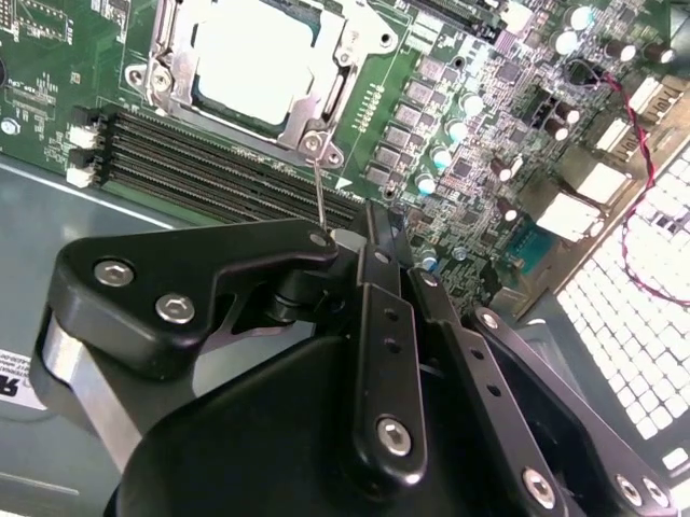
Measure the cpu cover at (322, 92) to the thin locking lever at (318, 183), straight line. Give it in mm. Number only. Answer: 43
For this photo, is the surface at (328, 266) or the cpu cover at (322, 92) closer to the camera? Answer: surface at (328, 266)
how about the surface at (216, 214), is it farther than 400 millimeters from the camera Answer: Nope
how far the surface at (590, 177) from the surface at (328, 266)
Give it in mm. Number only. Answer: 130
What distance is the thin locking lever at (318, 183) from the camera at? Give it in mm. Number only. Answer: 207
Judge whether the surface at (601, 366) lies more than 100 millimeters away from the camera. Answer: Yep
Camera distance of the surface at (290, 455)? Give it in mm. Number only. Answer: 62
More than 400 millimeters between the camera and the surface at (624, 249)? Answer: Nope
